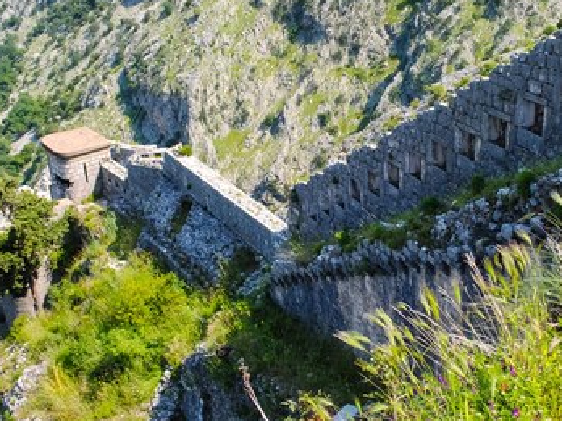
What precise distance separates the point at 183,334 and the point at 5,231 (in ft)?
35.3

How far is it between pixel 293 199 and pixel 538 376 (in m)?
12.6

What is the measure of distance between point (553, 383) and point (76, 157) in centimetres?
2261

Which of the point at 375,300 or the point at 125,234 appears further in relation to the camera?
the point at 125,234

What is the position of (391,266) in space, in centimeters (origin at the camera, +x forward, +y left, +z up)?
(1037, -158, -80)

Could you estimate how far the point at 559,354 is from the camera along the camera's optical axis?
4.71 meters

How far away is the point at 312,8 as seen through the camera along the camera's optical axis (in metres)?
75.4

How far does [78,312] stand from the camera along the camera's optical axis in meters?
19.7

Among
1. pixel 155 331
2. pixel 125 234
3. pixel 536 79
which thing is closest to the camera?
pixel 536 79

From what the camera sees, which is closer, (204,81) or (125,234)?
(125,234)

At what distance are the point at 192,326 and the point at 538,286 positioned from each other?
10.9m

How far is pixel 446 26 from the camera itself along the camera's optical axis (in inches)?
2486

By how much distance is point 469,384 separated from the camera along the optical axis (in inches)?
193

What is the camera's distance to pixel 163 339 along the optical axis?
15334mm

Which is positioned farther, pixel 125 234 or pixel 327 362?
pixel 125 234

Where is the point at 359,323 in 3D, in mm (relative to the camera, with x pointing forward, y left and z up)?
(11597, -1248, -1795)

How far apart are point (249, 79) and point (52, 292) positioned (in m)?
56.2

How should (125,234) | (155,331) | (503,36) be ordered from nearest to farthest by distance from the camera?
(155,331) < (125,234) < (503,36)

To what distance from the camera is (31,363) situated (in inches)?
675

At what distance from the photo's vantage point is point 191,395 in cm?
1338

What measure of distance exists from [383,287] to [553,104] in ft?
11.7

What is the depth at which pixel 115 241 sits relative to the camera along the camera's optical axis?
886 inches

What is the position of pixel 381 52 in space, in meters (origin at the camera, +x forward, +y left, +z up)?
(69.36, -9.69, 15.18)
